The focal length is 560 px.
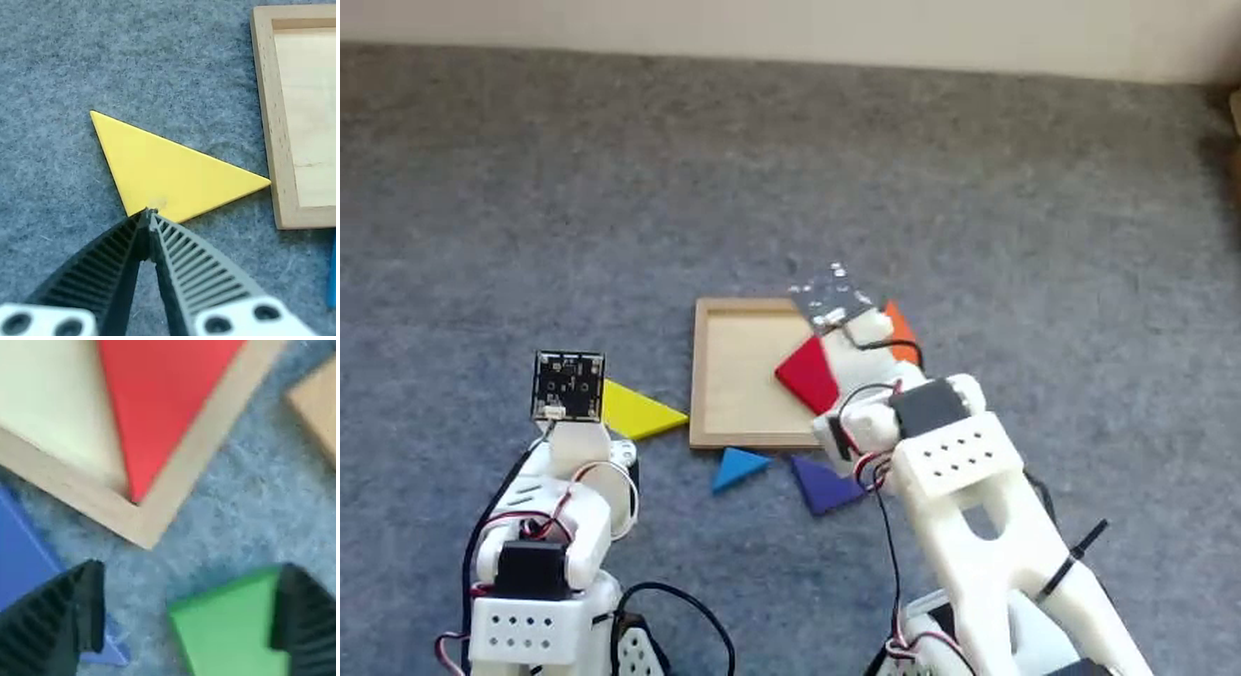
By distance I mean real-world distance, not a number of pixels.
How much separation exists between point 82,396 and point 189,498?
1.71 inches

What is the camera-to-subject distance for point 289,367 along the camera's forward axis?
0.164 m

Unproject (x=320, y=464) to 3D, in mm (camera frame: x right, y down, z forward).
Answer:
(45, -13, 169)

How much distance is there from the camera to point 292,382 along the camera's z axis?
165 millimetres

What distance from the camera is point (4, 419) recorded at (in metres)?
0.157

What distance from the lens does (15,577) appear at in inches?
6.34

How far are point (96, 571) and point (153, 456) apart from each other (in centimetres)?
4.8

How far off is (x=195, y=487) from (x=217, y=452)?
0.012m

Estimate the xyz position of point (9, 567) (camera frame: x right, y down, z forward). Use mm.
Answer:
(-45, 17, 160)

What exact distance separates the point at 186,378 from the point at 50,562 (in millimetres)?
64

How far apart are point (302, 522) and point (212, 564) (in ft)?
0.098

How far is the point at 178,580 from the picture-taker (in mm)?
172

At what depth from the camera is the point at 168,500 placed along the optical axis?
15.9 cm

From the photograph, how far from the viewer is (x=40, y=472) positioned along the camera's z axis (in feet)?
0.509

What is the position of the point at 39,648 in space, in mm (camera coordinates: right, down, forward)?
(-22, 24, 97)

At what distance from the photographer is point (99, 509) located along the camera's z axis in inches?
6.24

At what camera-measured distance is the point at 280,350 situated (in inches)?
6.08

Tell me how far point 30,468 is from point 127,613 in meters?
0.053
